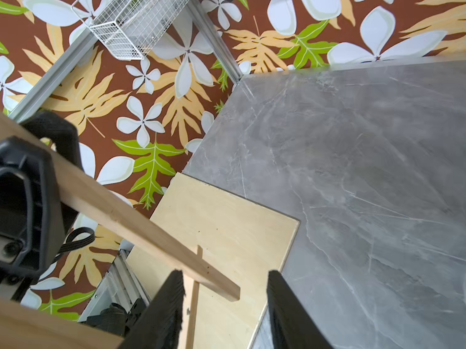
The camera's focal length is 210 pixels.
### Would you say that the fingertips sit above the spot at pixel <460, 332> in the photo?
Yes.

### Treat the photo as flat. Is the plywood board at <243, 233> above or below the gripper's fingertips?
The plywood board at <243, 233> appears above the gripper's fingertips in the photo.

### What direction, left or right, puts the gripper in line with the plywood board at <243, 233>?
Hmm, right.

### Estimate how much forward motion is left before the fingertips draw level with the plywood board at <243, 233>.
Estimated 0.279 m.

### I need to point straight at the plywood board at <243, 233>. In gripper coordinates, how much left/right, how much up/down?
It's 0.038 m to the right and 0.244 m down in the gripper's frame.

